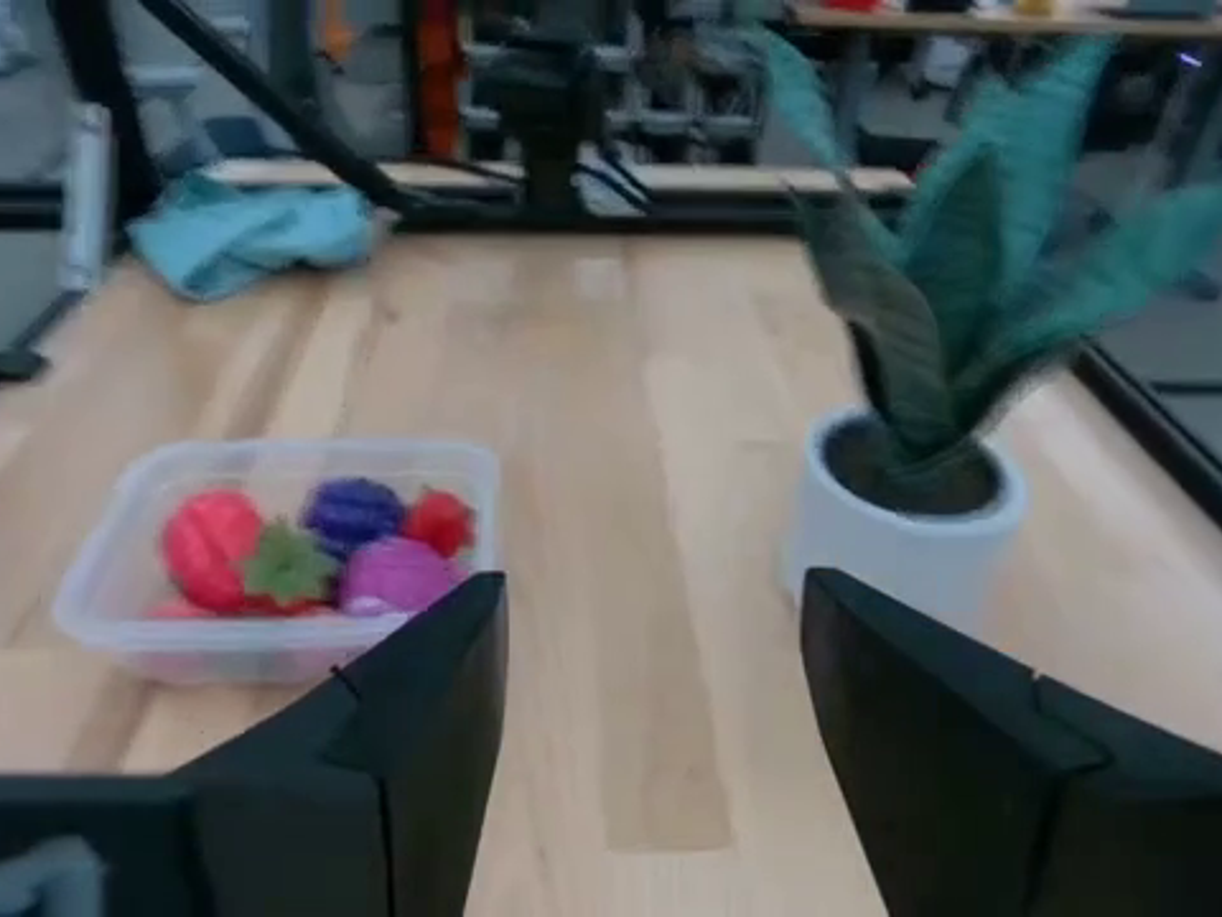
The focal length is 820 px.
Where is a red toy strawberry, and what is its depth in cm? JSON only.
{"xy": [217, 523], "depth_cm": 36.2}
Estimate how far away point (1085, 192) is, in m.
3.093
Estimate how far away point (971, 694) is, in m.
0.069
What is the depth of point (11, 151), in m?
3.430
